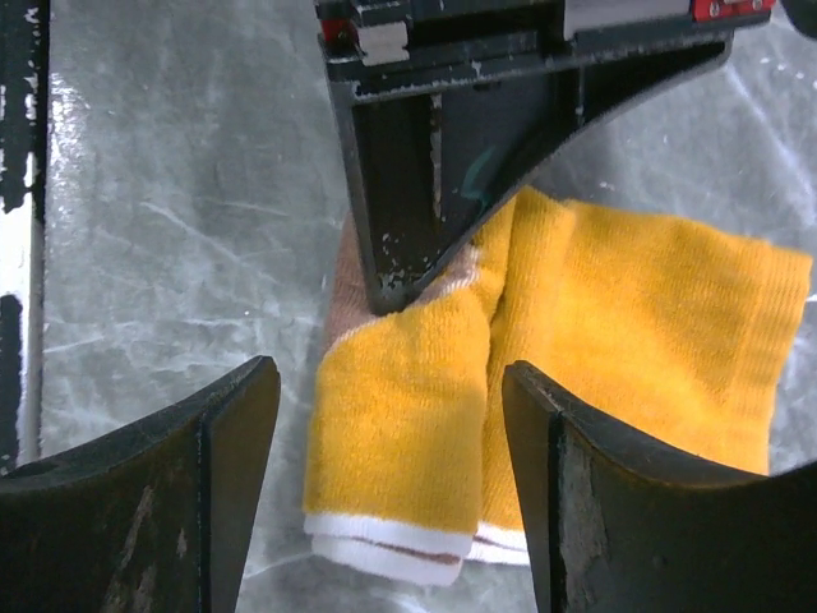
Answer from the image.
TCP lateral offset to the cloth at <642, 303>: Right by 0.091 m.
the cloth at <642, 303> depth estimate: 0.203 m.
